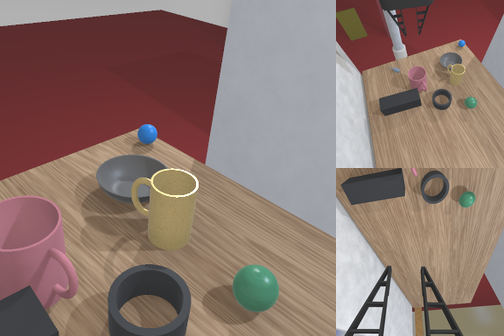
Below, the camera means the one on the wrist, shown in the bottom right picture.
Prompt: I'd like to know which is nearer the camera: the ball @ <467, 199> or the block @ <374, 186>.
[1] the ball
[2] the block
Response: [2]

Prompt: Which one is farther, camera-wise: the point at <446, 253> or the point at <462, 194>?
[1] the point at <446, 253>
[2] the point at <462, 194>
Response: [1]

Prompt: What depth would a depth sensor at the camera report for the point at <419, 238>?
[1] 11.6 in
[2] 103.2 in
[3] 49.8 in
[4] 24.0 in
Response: [4]

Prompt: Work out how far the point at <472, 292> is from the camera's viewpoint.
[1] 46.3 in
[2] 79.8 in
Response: [1]

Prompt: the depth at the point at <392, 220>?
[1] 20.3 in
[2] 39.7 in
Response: [1]

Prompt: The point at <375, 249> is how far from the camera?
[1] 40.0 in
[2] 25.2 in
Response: [2]

